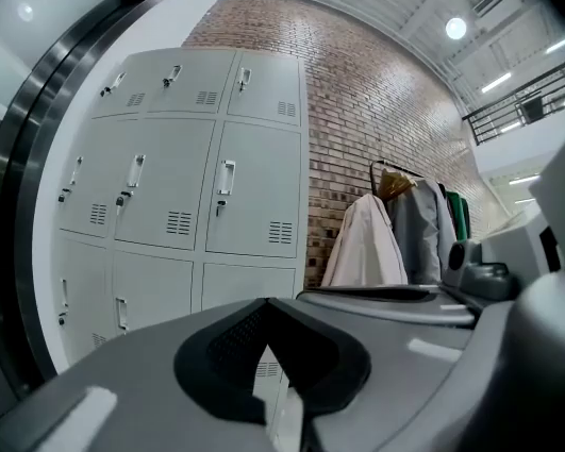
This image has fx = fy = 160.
Point to any lockers, then give the depth in m. If something is missing from the image, reply 'none'. -> [188, 189], 0.397m
What depth would a depth sensor at the camera report for pixel [249, 227]? -> 0.437m
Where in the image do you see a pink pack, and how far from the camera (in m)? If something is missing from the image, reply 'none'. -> none
